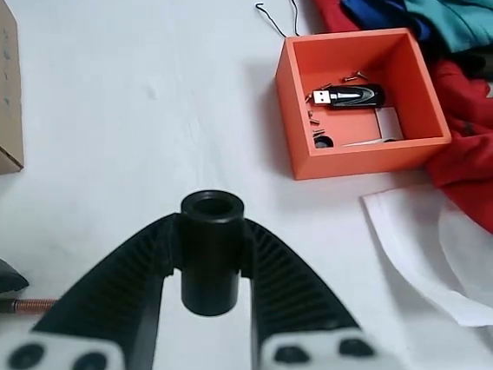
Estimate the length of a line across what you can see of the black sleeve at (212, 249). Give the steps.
Actual span ≈ 4.3 cm
Opposite edges: (210, 315), (215, 190)
Span in the image = √((215 − 210)² + (315 − 190)²) = 125 px
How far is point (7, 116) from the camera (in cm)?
29.6
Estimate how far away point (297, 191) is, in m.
0.306
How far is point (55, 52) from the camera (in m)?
0.348
